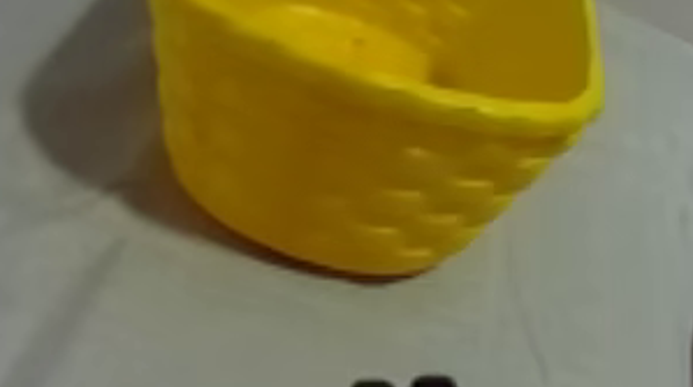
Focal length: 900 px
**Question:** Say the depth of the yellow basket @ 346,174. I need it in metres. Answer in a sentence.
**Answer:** From the lens, the yellow basket @ 346,174 is about 0.363 m away.

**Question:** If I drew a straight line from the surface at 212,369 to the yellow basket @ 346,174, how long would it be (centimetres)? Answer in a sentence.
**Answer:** The surface at 212,369 and the yellow basket @ 346,174 are 9.5 cm apart.

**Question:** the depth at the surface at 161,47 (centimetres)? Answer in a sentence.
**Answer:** In this image, the depth of the surface at 161,47 is roughly 36.9 cm.

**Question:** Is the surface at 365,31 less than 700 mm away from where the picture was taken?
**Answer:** Yes.

